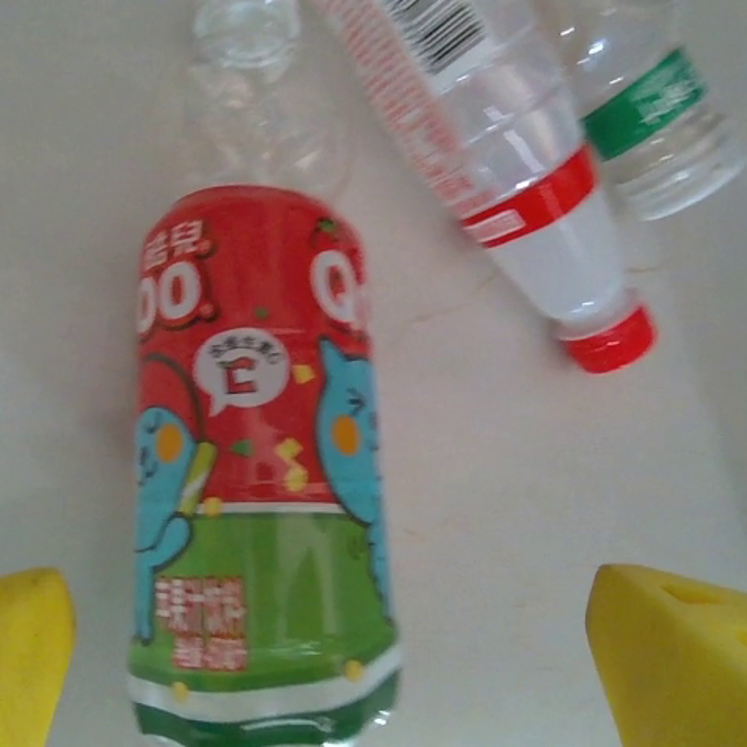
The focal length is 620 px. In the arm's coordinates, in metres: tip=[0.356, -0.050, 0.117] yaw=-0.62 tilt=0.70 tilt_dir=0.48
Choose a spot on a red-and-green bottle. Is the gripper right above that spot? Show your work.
Red-and-green bottle: at (258, 496)
Going straight down, the gripper lands at: (275, 569)
Offset right in the picture ≈ -0.003 m
Offset up in the picture ≈ 0.014 m
Picture right, in the arm's axes = (cos(yaw), sin(yaw)) = (cos(-0.62), sin(-0.62)) = (0.814, -0.581)
Picture up, in the arm's axes = (-sin(yaw), cos(yaw)) = (0.581, 0.814)
Move = offset right · picture right + offset up · picture up = -0.003 · (0.814, -0.581) + 0.014 · (0.581, 0.814) = (0.006, 0.013) m
Target = tip + move = (0.356, -0.050) + (0.006, 0.013) = (0.362, -0.037) m
Length of the move = √(0.006² + 0.013²) = 0.014 m
Lined up (within 0.02 m)? 0.014 < 0.02, so yes
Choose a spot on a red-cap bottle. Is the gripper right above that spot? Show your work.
Red-cap bottle: at (523, 200)
Going straight down, the gripper lands at: (275, 569)
Offset right in the picture ≈ 0.086 m
Offset up in the picture ≈ 0.101 m
Picture right, in the arm's axes = (cos(yaw), sin(yaw)) = (cos(-0.62), sin(-0.62)) = (0.814, -0.581)
Picture up, in the arm's axes = (-sin(yaw), cos(yaw)) = (0.581, 0.814)
Move = offset right · picture right + offset up · picture up = 0.086 · (0.814, -0.581) + 0.101 · (0.581, 0.814) = (0.129, 0.032) m
Target = tip + move = (0.356, -0.050) + (0.129, 0.032) = (0.485, -0.018) m
Length of the move = √(0.129² + 0.032²) = 0.133 m
Lined up (within 0.02 m)? 0.133 ≥ 0.02, so no
